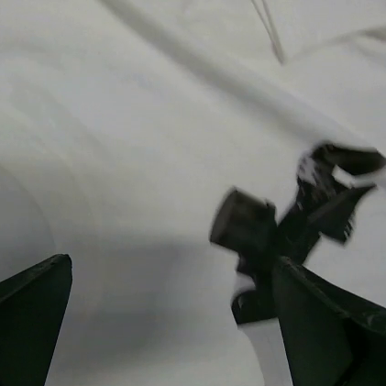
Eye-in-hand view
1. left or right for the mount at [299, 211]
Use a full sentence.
Measured against the claw, the mount at [299, 211] lies right.
